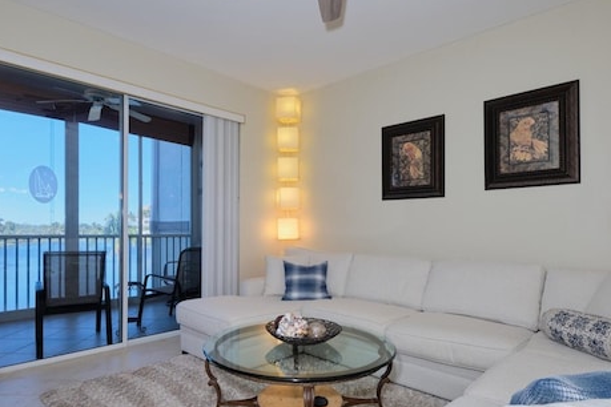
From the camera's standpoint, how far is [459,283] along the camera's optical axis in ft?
9.05

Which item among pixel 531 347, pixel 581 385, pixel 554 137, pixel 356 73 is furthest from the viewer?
pixel 356 73

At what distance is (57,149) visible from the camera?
304 cm

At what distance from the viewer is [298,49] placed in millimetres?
3450

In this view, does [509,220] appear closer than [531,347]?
No

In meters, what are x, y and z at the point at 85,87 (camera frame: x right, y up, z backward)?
(-1.81, 0.95, -3.16)

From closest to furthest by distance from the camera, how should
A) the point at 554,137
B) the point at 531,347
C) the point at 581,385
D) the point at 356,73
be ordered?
the point at 581,385 < the point at 531,347 < the point at 554,137 < the point at 356,73

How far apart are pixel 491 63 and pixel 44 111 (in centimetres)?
352

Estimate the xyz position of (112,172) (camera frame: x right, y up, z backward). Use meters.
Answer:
(-1.69, 0.26, -3.32)

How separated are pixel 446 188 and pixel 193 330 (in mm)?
2392

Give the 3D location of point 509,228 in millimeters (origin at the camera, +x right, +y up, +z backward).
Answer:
(1547, -197, -2984)

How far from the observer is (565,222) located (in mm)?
2734

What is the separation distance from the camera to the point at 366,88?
154 inches

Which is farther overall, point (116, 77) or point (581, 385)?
point (116, 77)

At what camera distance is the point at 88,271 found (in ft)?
10.4

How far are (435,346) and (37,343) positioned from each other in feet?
9.70

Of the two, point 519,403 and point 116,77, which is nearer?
point 519,403

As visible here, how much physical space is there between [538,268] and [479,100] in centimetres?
139

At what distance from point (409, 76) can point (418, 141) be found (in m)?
0.61

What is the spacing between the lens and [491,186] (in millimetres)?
3072

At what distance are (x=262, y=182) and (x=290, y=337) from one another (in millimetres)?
2619

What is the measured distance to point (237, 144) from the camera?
4.15m

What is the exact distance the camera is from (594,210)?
2.62 meters
